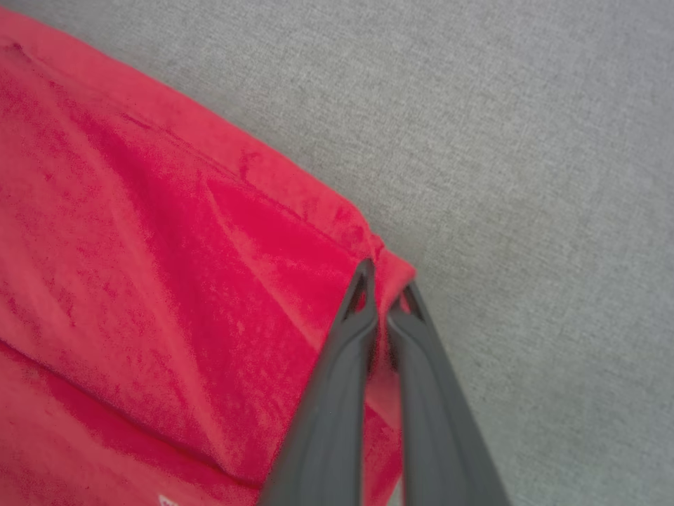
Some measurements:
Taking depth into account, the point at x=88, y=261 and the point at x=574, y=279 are 233 mm apart.
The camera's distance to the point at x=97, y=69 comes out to 176 mm.
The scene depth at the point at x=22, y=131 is 183 mm.
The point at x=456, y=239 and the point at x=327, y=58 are 113 mm apart.
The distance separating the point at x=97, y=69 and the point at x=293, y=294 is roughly 147 mm.
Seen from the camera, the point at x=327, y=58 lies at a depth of 176 mm.
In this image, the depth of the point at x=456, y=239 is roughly 159 mm.
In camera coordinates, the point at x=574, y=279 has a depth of 153 mm.
